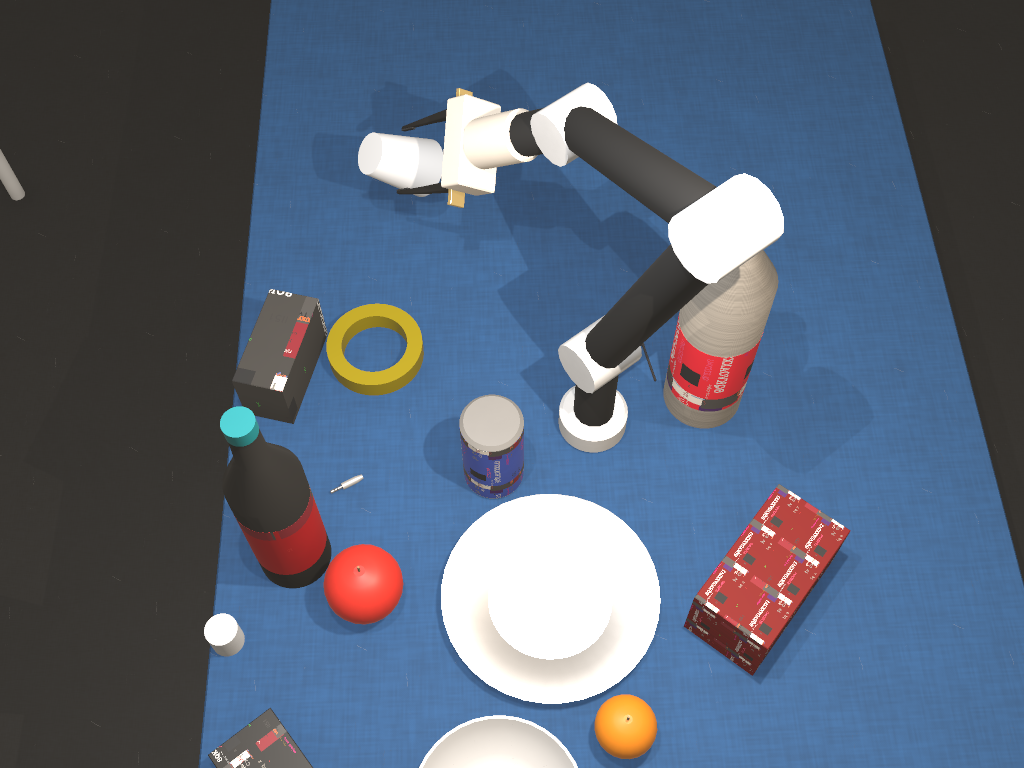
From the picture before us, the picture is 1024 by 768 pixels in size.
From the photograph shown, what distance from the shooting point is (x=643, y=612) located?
3.998 ft

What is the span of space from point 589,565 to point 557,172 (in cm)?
53.8

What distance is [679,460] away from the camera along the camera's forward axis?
51.97 inches

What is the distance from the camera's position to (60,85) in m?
2.50

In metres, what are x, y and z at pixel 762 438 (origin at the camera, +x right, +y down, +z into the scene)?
(0.281, 0.061, 1.333)

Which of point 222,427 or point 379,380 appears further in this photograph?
point 379,380

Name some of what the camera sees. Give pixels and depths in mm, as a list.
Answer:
- plate [550, 598]: 1237 mm
- box [281, 356]: 1302 mm

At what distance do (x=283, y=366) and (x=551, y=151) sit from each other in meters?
0.38

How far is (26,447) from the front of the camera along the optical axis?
6.808 ft

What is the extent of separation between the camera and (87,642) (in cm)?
190.0

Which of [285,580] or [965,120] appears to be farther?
[965,120]

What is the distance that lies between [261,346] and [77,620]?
2.807 feet

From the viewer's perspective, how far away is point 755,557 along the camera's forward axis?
3.832 ft

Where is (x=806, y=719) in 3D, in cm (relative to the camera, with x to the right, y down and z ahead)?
(29.2, 33.3, 117.7)

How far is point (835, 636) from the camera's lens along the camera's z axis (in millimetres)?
1219

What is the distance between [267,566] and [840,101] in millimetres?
965

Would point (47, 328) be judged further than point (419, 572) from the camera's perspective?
Yes

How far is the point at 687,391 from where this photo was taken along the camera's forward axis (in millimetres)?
1285
